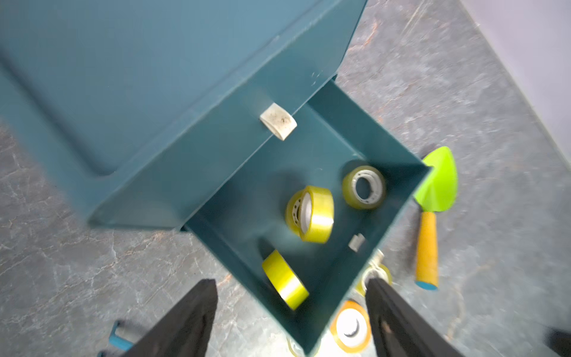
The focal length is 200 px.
| end effector lateral offset to the drawer at (337, 139) | right by 0.062 m |
| fingers to the yellow handle forward along the tool axis | 0.135 m |
| measured fingertip distance to the yellow-green tape roll at (282, 277) | 0.068 m |
| sideways alignment to the yellow handle | right by 0.188 m |
| forward distance from the jaw tips along the gripper's pointing direction to the drawer at (337, 139) | 0.177 m |
| vertical gripper jog to the drawer at (337, 139) in wrist frame | up by 0.014 m |
